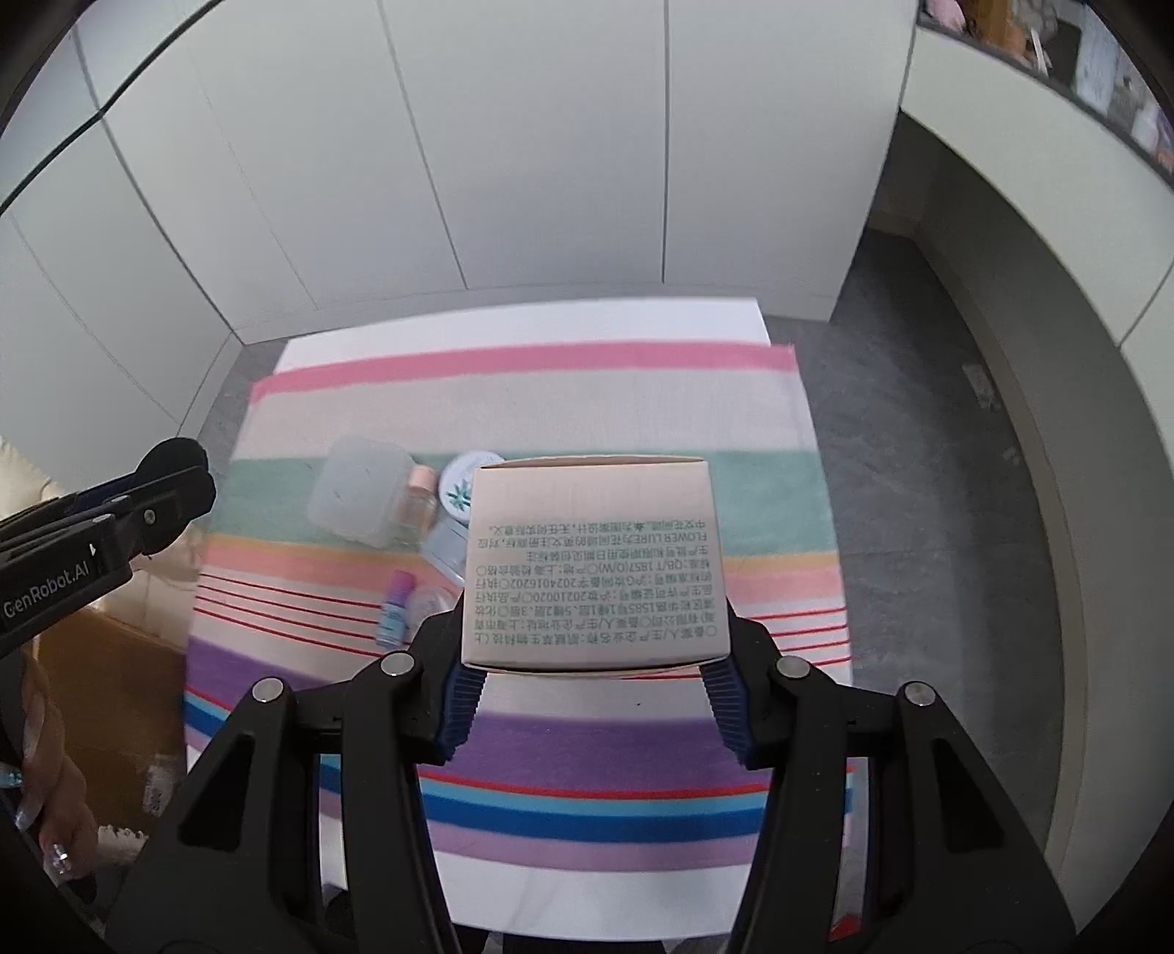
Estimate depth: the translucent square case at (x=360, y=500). About 0.316 m
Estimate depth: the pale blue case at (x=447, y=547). About 0.307 m
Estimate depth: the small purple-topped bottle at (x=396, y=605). About 0.286 m
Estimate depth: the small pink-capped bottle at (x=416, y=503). About 0.322 m
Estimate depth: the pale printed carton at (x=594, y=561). About 0.084 m
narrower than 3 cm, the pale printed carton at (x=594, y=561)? No
